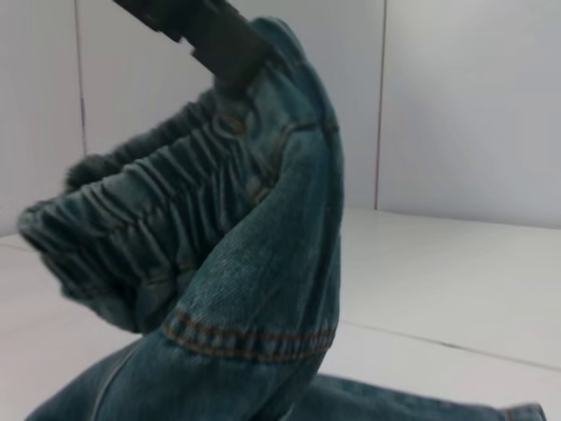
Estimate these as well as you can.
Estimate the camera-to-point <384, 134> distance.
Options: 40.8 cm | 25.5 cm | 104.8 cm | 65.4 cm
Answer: 104.8 cm
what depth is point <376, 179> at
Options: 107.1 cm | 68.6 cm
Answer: 107.1 cm
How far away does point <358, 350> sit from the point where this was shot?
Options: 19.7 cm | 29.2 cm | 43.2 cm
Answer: 43.2 cm
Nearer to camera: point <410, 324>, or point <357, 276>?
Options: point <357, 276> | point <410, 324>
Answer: point <410, 324>
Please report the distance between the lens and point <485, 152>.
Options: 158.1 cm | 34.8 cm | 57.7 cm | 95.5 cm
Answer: 95.5 cm
